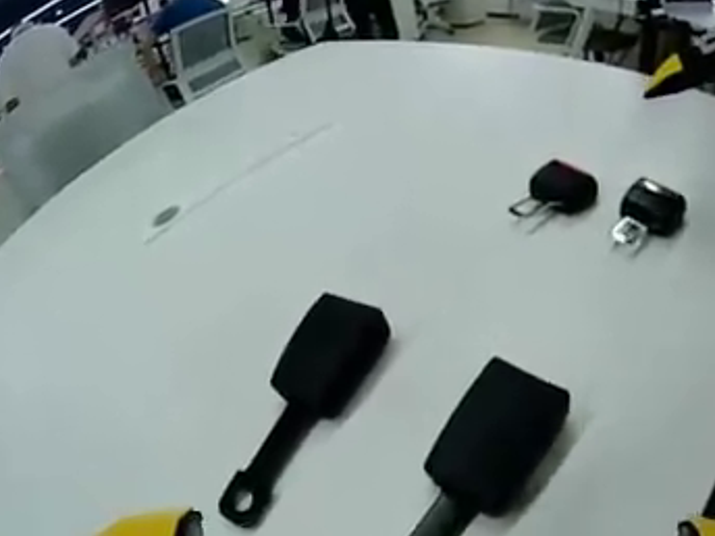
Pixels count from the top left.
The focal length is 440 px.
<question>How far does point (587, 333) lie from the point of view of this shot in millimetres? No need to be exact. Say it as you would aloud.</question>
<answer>two hundred fifty-two millimetres</answer>
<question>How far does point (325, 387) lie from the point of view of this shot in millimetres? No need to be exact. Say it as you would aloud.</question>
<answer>two hundred forty-seven millimetres</answer>
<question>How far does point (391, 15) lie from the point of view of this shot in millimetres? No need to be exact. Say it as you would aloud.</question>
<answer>three thousand one hundred twenty-two millimetres</answer>
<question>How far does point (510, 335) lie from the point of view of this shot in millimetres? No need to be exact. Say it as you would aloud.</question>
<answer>two hundred sixty-seven millimetres</answer>
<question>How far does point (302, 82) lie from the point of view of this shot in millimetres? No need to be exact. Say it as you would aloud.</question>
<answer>eight hundred seventeen millimetres</answer>
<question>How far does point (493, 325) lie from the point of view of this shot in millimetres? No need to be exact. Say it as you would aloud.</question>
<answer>two hundred seventy-seven millimetres</answer>
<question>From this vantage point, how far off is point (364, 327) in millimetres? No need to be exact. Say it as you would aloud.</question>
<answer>two hundred sixty-six millimetres</answer>
